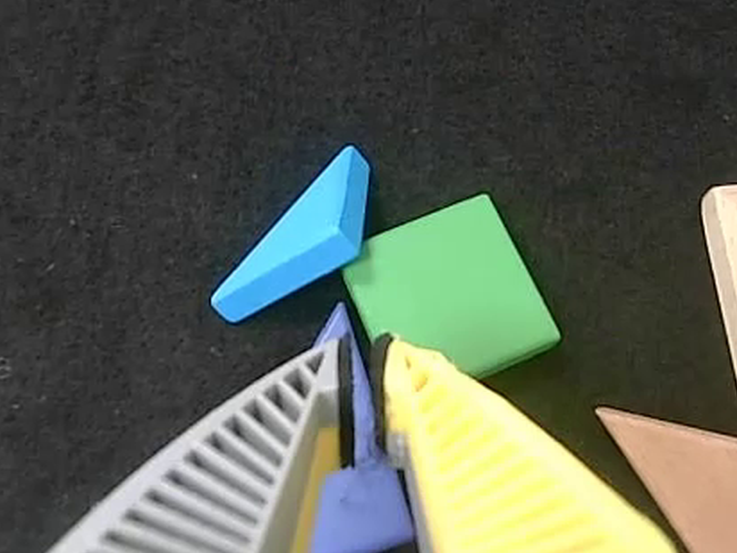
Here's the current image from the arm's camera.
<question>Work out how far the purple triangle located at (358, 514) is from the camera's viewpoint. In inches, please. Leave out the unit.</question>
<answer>6.0</answer>
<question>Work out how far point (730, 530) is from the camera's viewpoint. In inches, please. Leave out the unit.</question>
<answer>6.1</answer>
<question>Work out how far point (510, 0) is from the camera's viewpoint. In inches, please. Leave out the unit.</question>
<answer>8.0</answer>
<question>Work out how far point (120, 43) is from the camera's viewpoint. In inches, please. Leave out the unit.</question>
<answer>8.0</answer>
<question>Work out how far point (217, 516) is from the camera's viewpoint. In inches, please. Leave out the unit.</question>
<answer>3.7</answer>
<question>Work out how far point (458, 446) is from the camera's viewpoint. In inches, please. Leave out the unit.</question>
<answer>4.2</answer>
